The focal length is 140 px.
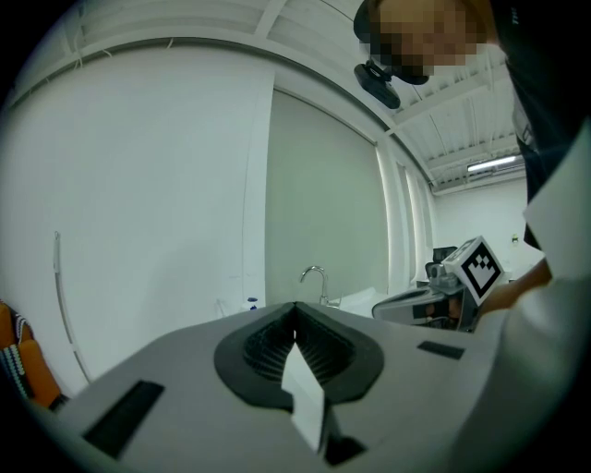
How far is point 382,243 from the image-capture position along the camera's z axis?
1.431 m

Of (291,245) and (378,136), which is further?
(378,136)

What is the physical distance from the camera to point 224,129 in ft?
1.785

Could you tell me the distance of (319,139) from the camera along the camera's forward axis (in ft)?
3.552

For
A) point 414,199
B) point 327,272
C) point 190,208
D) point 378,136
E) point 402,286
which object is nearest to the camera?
point 190,208

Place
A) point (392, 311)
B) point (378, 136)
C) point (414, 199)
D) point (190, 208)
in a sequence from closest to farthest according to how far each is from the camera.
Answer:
point (392, 311)
point (190, 208)
point (378, 136)
point (414, 199)

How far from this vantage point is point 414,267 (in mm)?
1863

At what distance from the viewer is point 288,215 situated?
2.828ft

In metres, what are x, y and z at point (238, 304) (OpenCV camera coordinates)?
(-0.232, 0.276, 0.512)

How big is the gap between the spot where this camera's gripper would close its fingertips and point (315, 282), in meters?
0.860

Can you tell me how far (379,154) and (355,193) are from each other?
1.000 m

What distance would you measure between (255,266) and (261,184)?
0.372m

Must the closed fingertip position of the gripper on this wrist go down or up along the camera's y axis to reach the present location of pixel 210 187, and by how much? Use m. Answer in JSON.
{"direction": "up", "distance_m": 0.253}

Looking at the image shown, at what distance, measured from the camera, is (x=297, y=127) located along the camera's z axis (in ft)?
3.196

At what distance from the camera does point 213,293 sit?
0.472 meters

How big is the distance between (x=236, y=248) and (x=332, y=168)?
1.024 meters

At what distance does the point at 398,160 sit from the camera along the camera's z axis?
1925 millimetres

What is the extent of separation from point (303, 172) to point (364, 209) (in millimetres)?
734

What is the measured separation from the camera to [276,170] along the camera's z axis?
2.782 ft

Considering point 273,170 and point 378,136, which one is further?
point 378,136

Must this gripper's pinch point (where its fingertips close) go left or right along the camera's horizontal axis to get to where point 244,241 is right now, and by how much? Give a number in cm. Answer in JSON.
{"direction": "left", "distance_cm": 22.0}

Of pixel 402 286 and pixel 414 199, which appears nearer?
pixel 402 286

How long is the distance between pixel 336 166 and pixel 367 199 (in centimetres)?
48.5

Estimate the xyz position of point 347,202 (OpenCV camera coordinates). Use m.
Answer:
(0.454, -0.296, 1.161)

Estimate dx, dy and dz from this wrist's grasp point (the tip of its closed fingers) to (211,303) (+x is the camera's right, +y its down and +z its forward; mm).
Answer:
(-332, 206, 353)

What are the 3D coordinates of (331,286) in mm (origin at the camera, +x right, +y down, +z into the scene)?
(271, 377, 992)

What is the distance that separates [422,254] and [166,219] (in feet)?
10.006
